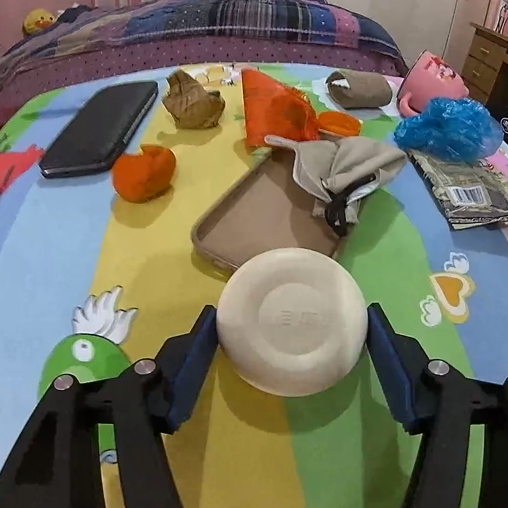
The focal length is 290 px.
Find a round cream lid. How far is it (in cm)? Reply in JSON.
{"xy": [291, 313], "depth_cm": 10.5}
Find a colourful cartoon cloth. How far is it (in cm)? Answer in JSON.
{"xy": [53, 277], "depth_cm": 12.8}
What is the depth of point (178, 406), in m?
0.066
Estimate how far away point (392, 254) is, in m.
0.163
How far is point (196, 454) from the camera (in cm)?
8.8
